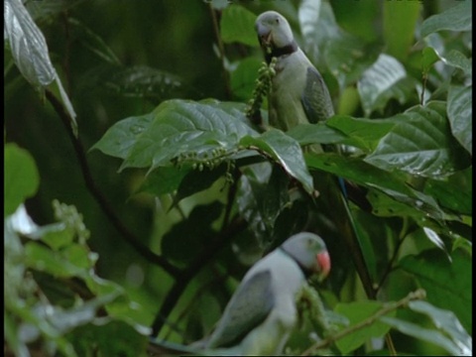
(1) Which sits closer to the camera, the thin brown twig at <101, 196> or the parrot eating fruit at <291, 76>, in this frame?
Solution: The parrot eating fruit.
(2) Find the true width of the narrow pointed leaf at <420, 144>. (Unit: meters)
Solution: Around 0.09 metres.
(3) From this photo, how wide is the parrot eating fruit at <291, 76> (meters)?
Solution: Around 0.06 metres.
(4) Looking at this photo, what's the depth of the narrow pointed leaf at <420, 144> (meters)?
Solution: Around 2.06 metres.
